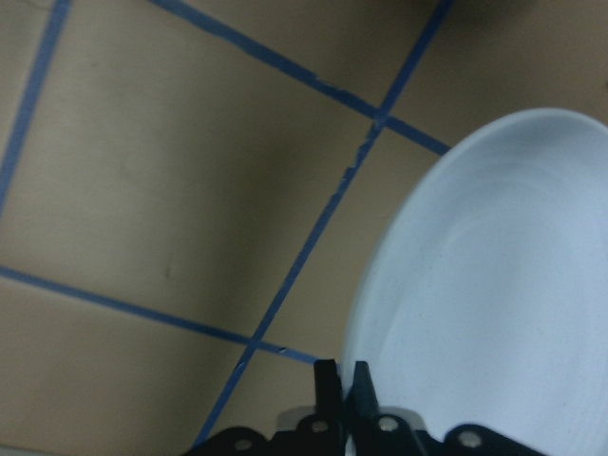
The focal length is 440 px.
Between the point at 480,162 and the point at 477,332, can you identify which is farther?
the point at 477,332

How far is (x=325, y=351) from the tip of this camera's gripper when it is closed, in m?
0.263

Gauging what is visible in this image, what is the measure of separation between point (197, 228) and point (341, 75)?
6.25 inches

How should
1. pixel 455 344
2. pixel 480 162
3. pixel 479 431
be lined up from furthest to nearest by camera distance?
pixel 455 344 > pixel 480 162 > pixel 479 431

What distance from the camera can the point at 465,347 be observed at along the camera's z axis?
201 millimetres

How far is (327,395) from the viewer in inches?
5.18

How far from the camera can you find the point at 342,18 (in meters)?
0.305

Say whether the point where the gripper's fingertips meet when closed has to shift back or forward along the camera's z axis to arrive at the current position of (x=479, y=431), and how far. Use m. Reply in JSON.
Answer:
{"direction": "back", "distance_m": 0.054}

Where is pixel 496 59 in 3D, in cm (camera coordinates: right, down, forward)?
(14.6, -13.0, 34.0)

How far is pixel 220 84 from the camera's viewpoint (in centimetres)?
30.5

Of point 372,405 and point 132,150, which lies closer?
point 372,405

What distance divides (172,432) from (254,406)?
8.0cm

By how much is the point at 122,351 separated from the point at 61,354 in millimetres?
47

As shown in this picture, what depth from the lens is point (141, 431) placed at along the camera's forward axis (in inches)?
16.07

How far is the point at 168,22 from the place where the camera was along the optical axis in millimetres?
284

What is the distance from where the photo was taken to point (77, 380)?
373 millimetres

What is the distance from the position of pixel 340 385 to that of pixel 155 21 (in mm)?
256

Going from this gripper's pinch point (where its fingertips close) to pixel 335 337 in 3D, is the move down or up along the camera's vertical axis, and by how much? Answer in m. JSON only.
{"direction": "down", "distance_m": 0.046}

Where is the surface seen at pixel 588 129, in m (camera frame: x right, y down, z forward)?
(0.123, -0.043, 0.192)

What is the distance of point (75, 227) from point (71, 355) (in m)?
0.116

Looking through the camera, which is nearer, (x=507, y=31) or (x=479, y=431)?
(x=479, y=431)

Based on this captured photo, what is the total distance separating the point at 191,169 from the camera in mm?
324

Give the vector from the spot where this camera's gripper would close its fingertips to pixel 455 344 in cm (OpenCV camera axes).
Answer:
(5.5, -0.5, 3.8)

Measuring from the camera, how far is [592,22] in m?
0.345

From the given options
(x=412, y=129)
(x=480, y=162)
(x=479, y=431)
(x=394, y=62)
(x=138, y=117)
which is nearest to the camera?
(x=479, y=431)

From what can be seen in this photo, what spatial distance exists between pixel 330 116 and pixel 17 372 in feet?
1.073

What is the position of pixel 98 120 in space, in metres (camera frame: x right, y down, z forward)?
(-0.142, -0.073, 0.297)
